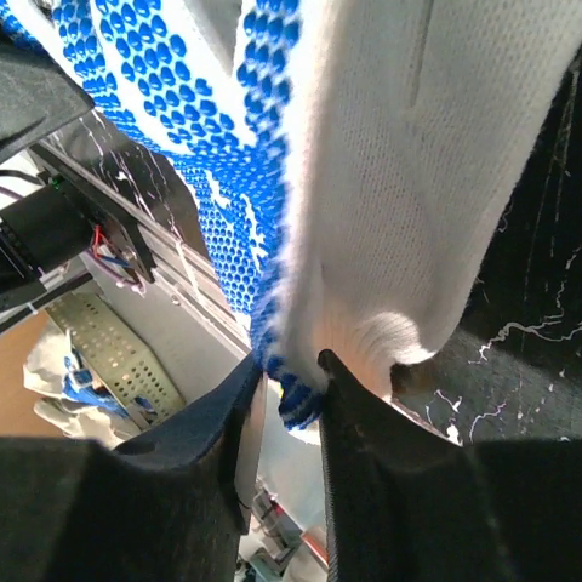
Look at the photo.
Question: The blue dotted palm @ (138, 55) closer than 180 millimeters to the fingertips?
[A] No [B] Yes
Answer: B

